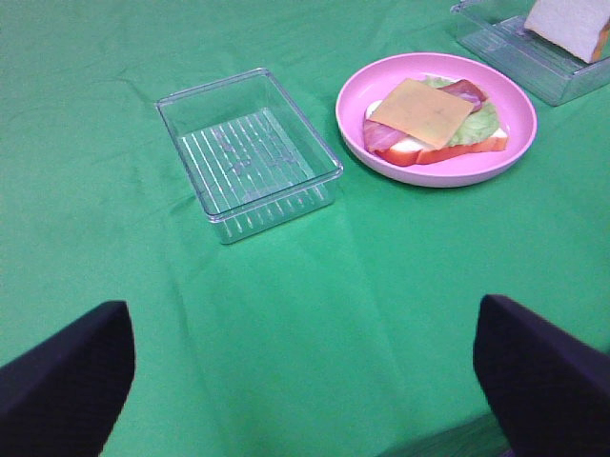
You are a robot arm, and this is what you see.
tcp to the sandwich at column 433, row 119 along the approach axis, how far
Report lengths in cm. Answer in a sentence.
Depth-wise, along the approach, the sandwich at column 433, row 119 lies in front of the fingers by 39.7 cm.

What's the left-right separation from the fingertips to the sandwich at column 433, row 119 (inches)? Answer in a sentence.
The left/right gap between the gripper fingers and the sandwich at column 433, row 119 measures 5.7 in right.

